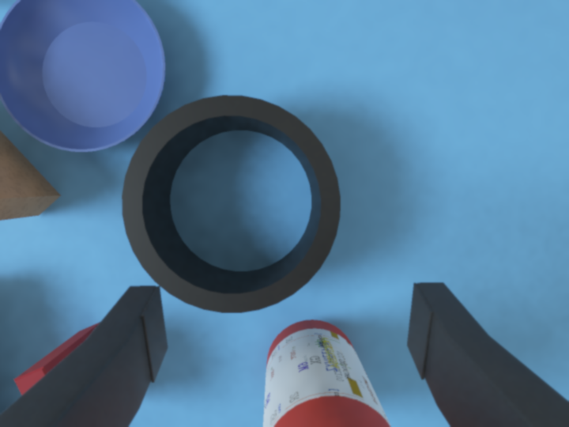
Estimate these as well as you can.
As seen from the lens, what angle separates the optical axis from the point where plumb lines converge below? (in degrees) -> 4
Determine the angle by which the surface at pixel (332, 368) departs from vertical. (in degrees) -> 0
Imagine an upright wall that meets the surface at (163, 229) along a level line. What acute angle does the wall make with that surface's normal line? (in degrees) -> 90
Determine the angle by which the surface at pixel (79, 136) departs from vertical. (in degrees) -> 45
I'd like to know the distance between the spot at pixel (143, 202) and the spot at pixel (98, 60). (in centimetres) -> 9.0
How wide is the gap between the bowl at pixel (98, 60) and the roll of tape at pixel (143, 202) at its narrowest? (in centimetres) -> 1.2
